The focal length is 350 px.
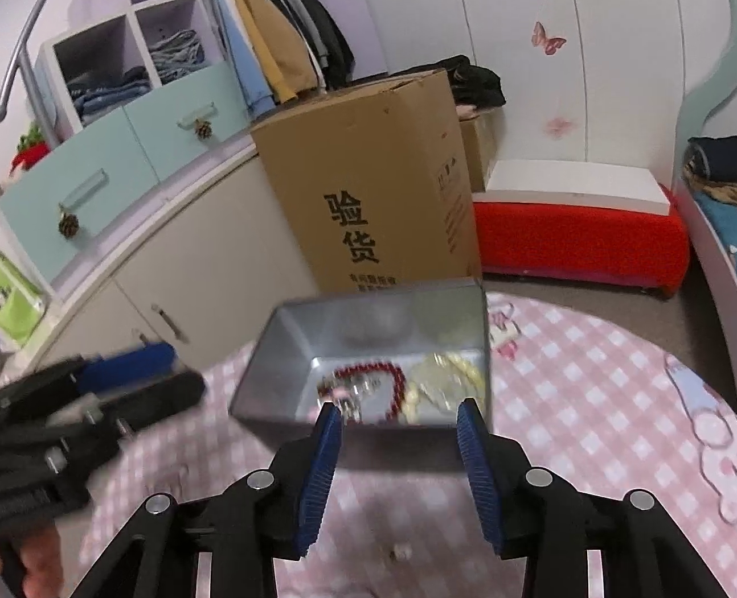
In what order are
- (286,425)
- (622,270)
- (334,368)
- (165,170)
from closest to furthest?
(286,425) → (334,368) → (165,170) → (622,270)

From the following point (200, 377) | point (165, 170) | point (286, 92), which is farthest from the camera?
point (286, 92)

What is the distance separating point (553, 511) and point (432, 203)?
77.2 centimetres

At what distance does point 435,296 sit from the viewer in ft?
0.707

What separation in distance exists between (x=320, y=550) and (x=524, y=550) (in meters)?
0.161

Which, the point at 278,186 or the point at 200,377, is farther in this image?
the point at 278,186

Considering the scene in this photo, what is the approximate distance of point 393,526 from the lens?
17.1cm

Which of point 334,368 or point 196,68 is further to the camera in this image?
point 196,68

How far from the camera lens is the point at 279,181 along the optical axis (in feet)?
2.982

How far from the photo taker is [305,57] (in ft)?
3.001

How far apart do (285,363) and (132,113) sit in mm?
824

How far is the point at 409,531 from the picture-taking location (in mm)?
166

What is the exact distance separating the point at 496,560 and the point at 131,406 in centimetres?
18.5

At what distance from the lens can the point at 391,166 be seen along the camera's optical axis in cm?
73.5

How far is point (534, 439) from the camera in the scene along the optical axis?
18.3 cm

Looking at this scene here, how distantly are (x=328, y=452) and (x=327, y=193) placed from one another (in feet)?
2.749

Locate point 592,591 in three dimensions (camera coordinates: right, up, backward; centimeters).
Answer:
(11.1, -14.6, -10.3)

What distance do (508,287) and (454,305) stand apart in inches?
46.26

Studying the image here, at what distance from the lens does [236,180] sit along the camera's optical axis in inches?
33.26

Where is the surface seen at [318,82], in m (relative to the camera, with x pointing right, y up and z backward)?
(-0.179, 0.723, -1.008)

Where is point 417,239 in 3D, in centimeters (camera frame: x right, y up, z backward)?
(11.9, 14.9, -85.9)

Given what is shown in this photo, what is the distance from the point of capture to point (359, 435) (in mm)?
163

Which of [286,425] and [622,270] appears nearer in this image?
[286,425]
